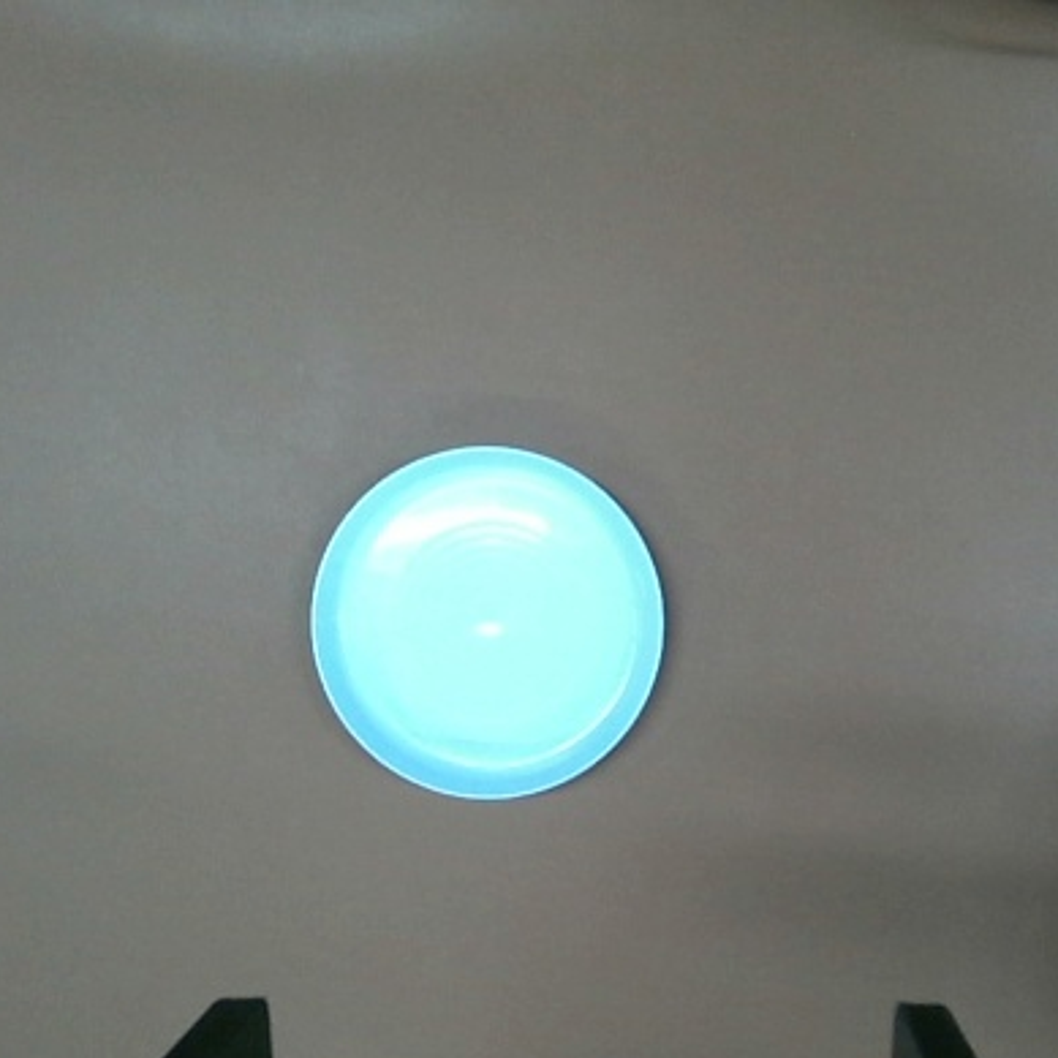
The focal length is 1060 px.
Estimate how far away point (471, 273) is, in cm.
55.9
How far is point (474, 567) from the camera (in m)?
0.563
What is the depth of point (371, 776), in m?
0.577
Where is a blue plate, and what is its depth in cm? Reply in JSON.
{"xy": [485, 596], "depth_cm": 56.5}
